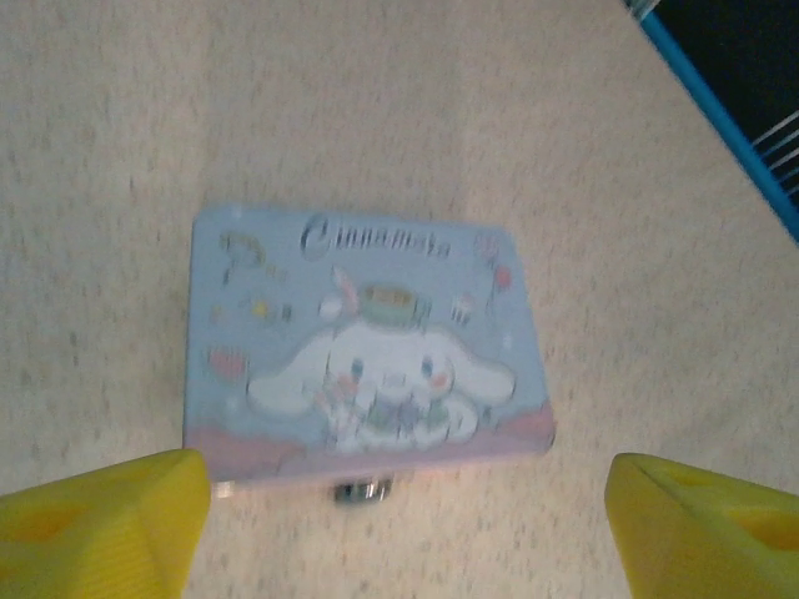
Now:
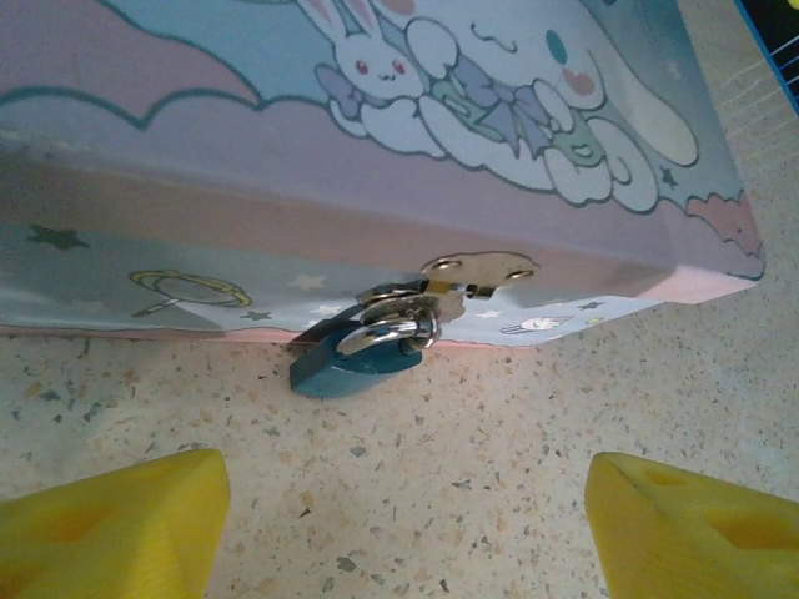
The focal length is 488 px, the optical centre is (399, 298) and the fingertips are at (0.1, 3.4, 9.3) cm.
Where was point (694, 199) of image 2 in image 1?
[504, 420]
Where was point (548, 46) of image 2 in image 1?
[423, 367]
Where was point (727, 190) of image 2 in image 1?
[533, 404]
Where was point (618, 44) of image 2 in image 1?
[469, 343]
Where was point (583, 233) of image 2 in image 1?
[427, 462]
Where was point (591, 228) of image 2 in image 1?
[431, 460]
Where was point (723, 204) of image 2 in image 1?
[527, 415]
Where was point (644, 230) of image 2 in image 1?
[463, 452]
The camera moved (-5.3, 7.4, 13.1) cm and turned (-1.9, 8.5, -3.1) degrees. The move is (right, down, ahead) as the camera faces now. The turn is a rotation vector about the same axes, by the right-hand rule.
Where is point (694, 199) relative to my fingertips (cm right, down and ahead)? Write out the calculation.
Match in image 1: (504, 420)
Lens distortion: small
With the camera's turn undone = (504, 420) rotated by (1.9, -8.5, 3.1) degrees = (423, 404)
Parallax in x = 423 − 694 = -271 px
Pixels from centre = 423 − 399 = 24 px
Depth = (focal length × move right − pixels from centre × move ahead) ÷ parallax = (488 × (-5.3) − 24 × 13.1) ÷ (-271) = (-2586.4 − 314.4) ÷ (-271) = -2900.8 ÷ (-271) = 10.7 cm
Right of the camera = (x − centre x) × depth ÷ focal length = (694 − 399) × 10.7 ÷ 488 = 6.5 cm
Down from the camera = (y − centre y) × depth ÷ focal length = (199 − 298) × 10.7 ÷ 488 = -2.2 cm
From the fingertips = (right, down, depth) − fingertips = (6.5, -2.2, 10.7) − (0.1, 3.4, 9.3) = (6.4, -5.6, 1.4) cm
Is that point where the fingertips would close? no
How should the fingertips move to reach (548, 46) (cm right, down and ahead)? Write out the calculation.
Match in image 1: (423, 367)
Lens distortion: small
With the camera's turn undone = (423, 367) rotated by (1.9, -8.5, 3.1) degrees = (347, 350)
Parallax in y = 350 − 46 = 304 px
Pixels from centre = 350 − 298 = 52 px
Depth = (focal length × move down − pixels from centre × move ahead) ÷ parallax = (488 × 7.4 − 52 × 13.1) ÷ 304 = (3611.2 − 681.2) ÷ 304 = 2930 ÷ 304 = 9.6 cm
Right of the camera = (x − centre x) × depth ÷ focal length = (548 − 399) × 9.6 ÷ 488 = 2.9 cm
Down from the camera = (y − centre y) × depth ÷ focal length = (46 − 298) × 9.6 ÷ 488 = -5.0 cm
From the fingertips = (right, down, depth) − fingertips = (2.9, -5.0, 9.6) − (0.1, 3.4, 9.3) = (2.8, -8.4, 0.3) cm
Is that point where the fingertips would close? no
